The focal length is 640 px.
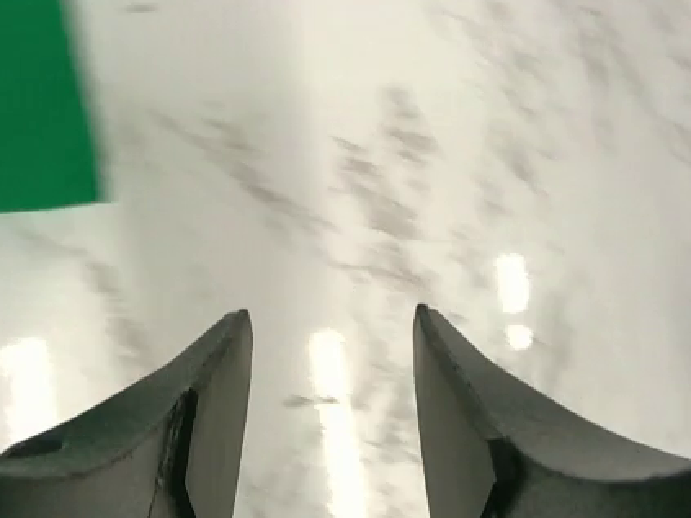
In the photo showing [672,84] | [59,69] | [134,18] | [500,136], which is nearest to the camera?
[59,69]

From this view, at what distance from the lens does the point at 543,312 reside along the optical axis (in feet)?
1.365

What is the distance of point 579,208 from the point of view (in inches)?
16.82

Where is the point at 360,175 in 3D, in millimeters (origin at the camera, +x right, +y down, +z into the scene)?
(8, -49, 373)

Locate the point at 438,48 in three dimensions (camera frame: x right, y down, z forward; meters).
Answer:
(0.057, -0.130, 0.393)

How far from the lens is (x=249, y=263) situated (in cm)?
34.9

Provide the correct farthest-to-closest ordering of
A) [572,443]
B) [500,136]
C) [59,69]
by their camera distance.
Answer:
[500,136], [59,69], [572,443]

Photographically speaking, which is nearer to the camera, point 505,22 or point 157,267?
point 157,267

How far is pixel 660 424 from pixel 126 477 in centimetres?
46.4

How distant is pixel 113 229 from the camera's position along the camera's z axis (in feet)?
1.066

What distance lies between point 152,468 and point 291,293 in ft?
0.937

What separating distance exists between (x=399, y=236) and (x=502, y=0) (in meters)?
0.171

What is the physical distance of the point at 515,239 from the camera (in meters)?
0.409

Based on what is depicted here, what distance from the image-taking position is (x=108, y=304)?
324 mm

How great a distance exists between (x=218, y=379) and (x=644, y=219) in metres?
0.414

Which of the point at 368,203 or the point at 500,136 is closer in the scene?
the point at 368,203

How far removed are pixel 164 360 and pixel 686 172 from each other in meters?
0.383

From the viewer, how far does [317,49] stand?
0.365 meters

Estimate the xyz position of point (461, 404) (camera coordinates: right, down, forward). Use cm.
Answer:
(1.7, 2.1, 9.3)

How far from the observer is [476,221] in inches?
15.73

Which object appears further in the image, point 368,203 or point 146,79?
point 368,203

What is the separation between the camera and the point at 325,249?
1.197ft

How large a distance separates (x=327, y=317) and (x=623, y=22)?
0.973 ft
